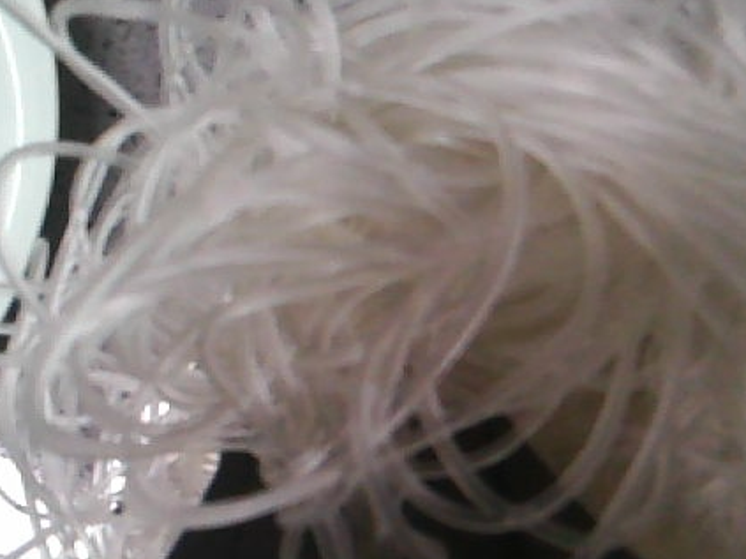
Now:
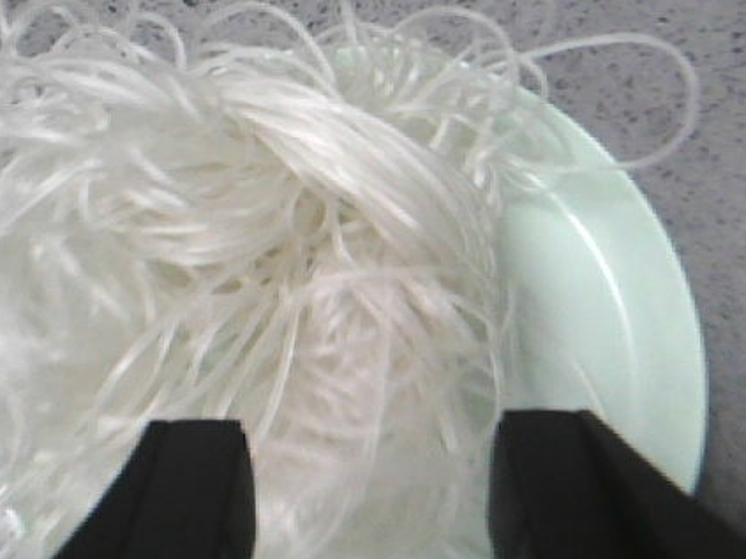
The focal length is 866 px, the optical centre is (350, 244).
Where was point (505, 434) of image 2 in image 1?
on the gripper
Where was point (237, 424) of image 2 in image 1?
on the gripper
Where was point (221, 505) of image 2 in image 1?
on the gripper
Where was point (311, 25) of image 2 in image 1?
out of view
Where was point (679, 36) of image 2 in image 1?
out of view
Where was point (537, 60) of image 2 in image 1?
out of view
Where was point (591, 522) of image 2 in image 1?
on the gripper
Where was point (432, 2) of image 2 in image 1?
out of view
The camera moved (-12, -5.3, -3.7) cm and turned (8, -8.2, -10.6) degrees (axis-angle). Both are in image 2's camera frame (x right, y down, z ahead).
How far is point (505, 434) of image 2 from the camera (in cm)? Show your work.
In image 1: it moves with the camera, so can't triangulate
Estimated depth ≈ 10.5 cm
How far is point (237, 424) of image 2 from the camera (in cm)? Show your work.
In image 1: it moves with the camera, so can't triangulate
Estimated depth ≈ 11.2 cm
